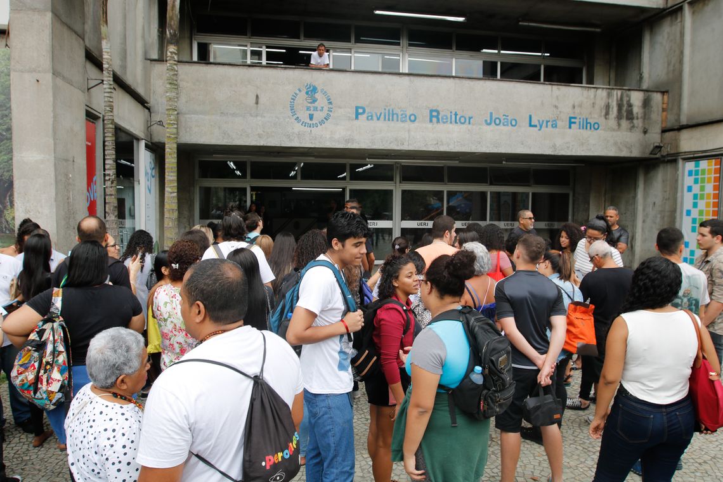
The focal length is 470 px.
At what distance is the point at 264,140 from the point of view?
10484 millimetres

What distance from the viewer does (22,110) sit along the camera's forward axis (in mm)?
5633

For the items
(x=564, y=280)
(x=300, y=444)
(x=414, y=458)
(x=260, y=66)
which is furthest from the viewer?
(x=260, y=66)

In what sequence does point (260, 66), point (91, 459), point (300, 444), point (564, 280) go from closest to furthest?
point (91, 459) < point (300, 444) < point (564, 280) < point (260, 66)

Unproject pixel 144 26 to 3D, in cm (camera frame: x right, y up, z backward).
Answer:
(-450, 445, -978)

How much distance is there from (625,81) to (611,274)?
11.9 m

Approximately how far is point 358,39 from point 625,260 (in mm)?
9898

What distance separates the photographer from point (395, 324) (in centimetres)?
305

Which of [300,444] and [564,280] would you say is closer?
[300,444]

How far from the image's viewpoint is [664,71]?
1264 centimetres

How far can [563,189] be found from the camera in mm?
14609

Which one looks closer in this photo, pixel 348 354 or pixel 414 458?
pixel 414 458

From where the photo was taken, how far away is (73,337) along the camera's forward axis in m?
3.07

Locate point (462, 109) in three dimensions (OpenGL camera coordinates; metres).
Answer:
(2.43, 3.16, -11.30)

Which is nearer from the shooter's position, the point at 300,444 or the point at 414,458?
the point at 414,458

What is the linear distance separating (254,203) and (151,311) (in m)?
8.88

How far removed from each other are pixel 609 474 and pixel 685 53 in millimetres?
12974

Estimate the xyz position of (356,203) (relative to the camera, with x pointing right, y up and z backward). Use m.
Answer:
(-0.08, 0.55, -6.82)

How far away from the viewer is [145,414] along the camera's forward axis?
56.2 inches

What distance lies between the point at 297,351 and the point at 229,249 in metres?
1.62

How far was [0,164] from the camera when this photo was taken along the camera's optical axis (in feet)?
19.1

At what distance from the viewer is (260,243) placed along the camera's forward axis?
17.4 ft

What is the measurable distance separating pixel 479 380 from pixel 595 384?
339cm
